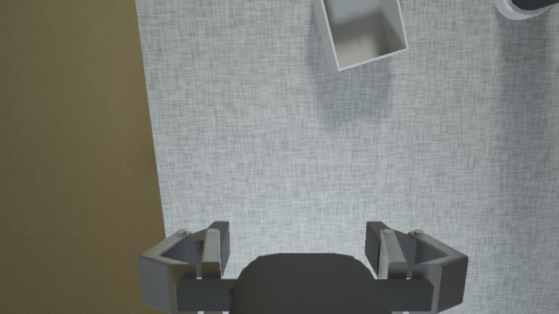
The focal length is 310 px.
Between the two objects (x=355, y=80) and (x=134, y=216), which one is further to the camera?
(x=134, y=216)

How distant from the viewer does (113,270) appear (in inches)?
63.19

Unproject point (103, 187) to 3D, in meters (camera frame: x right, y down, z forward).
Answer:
(-0.860, 0.147, 1.513)

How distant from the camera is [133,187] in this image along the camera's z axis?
4.975ft

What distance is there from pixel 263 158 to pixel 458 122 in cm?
33.4

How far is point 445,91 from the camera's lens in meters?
0.510

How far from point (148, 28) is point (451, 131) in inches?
20.48

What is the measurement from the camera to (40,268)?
5.234 feet

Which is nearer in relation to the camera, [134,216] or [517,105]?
[517,105]

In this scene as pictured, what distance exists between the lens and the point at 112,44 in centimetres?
138.0

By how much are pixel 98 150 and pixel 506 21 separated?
1581mm

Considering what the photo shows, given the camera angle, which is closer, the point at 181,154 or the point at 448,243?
the point at 181,154

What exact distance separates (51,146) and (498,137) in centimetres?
173.3

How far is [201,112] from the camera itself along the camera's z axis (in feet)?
1.676

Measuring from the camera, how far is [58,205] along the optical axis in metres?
1.528

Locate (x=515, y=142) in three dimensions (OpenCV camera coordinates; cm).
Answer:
(40.4, -2.5, 53.0)

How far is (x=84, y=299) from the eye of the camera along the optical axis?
5.368ft
